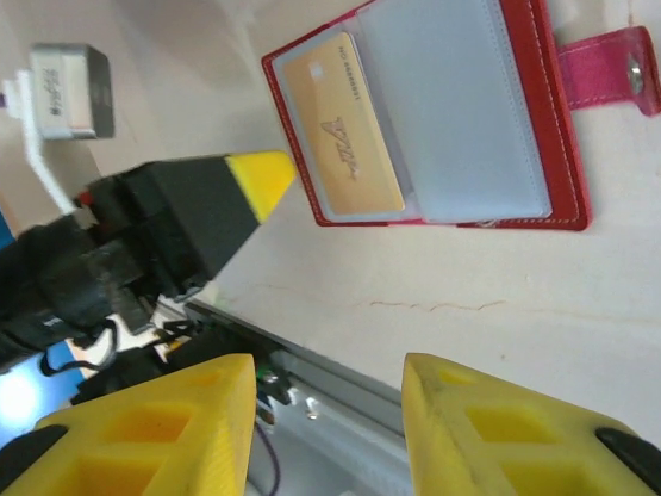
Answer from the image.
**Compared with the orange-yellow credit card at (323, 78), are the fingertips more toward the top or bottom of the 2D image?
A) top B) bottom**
B)

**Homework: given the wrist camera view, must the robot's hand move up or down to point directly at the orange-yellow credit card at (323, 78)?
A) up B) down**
A)

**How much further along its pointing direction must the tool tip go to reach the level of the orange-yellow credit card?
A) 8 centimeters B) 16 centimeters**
B)

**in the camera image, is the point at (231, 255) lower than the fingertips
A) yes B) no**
B)

